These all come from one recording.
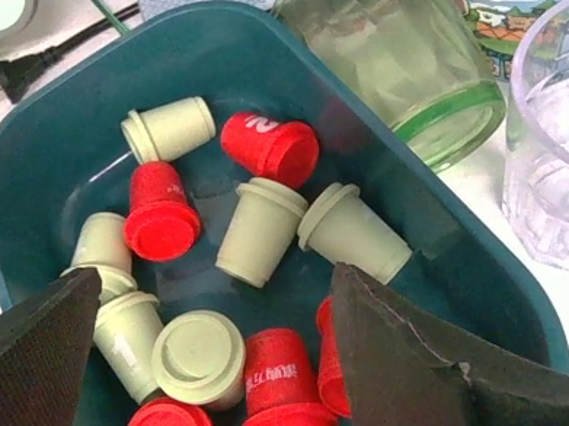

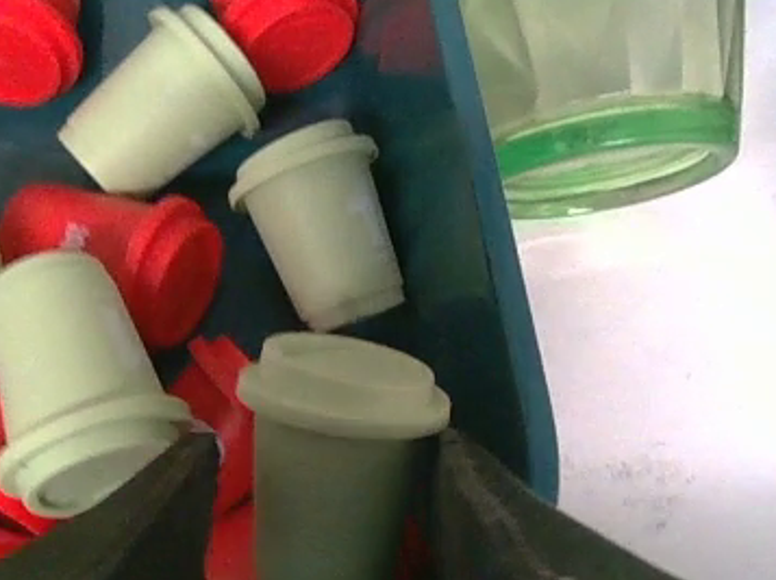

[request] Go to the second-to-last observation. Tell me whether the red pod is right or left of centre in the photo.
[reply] left
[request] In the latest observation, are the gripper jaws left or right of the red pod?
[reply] right
